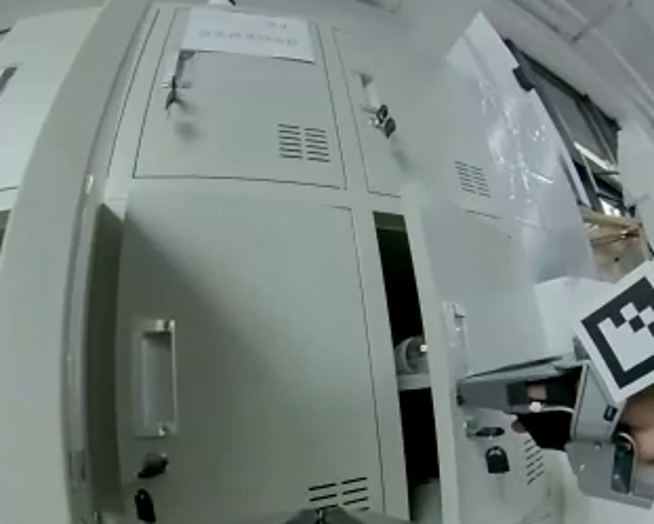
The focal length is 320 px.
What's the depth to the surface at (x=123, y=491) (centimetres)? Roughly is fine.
20 cm, roughly.
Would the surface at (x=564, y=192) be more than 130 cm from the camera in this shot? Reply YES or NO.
NO.
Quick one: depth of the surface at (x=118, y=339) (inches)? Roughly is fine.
Depth: 10 in.
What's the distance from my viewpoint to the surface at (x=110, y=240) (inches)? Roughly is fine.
Roughly 12 in.
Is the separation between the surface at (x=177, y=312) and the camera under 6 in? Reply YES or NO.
NO.
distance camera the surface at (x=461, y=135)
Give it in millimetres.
Approximately 591 mm.
